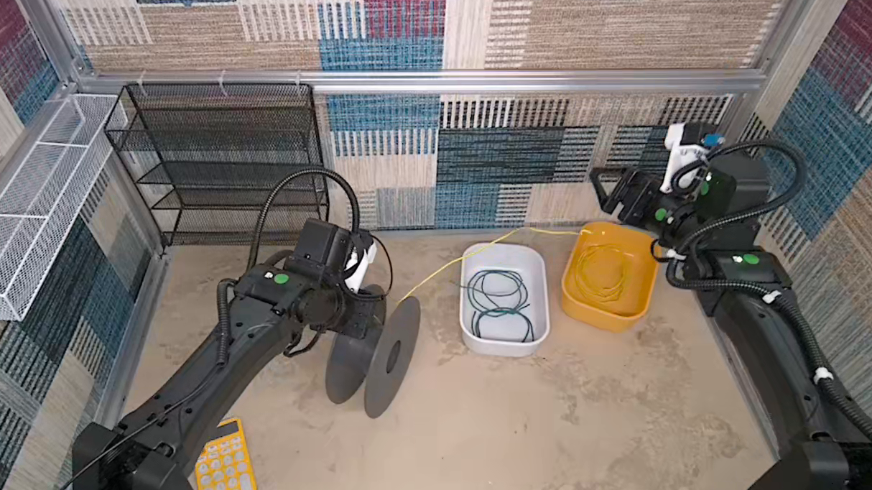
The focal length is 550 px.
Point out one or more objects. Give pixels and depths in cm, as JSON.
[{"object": "white wire mesh basket", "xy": [5, 268], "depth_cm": 71.8}, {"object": "black wire shelf rack", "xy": [212, 164], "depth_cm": 112.3}]
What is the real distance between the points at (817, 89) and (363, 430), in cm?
92.4
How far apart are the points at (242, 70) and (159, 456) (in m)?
0.74
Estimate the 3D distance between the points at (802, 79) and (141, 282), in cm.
131.6
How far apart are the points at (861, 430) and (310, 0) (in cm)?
88.8
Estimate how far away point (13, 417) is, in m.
0.80
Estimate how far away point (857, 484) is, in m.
0.48
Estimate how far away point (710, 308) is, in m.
0.60
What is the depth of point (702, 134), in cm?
68.3
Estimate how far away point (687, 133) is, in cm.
70.0
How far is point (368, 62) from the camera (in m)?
0.97
